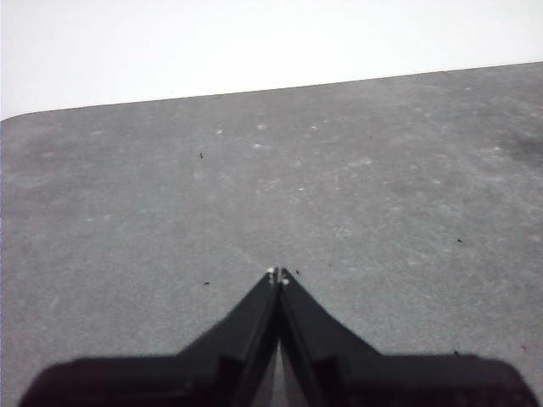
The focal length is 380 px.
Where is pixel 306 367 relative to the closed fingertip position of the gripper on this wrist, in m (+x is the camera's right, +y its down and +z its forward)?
(0.006, 0.006, -0.054)

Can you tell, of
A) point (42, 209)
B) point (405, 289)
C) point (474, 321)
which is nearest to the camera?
point (474, 321)

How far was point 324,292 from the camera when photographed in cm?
29.2

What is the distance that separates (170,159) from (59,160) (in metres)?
0.15

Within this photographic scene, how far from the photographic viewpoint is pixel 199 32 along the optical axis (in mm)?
682

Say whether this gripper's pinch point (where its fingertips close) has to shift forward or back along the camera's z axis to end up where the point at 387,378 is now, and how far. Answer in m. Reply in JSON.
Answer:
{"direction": "back", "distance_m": 0.079}

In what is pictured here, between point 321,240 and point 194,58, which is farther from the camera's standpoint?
point 194,58

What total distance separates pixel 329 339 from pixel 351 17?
0.74m

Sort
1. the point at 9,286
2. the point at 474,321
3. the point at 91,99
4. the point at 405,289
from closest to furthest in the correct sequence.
the point at 474,321 → the point at 405,289 → the point at 9,286 → the point at 91,99

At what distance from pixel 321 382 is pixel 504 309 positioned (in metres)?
0.26

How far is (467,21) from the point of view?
0.75 meters

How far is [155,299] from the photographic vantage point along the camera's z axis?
29.5 cm

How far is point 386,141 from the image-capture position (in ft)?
1.73

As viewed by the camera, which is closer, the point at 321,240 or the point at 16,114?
the point at 321,240

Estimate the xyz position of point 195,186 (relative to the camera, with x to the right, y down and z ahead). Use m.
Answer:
(-0.094, -0.020, 0.442)

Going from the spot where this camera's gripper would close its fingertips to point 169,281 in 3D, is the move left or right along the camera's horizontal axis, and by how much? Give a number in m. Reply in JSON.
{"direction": "left", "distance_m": 0.087}

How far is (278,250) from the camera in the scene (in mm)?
338

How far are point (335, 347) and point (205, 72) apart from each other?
712 mm

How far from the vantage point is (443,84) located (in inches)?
28.66

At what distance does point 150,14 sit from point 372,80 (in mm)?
426

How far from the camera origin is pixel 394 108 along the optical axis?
24.93 inches

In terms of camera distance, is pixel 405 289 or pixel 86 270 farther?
pixel 86 270

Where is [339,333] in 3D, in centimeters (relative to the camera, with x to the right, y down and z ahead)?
(1.4, 2.9, 8.7)

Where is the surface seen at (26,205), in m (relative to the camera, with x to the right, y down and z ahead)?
(-0.274, 0.002, 0.423)

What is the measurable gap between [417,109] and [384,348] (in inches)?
18.70

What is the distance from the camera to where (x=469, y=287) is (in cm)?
29.1

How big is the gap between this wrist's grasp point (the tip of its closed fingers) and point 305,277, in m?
0.18
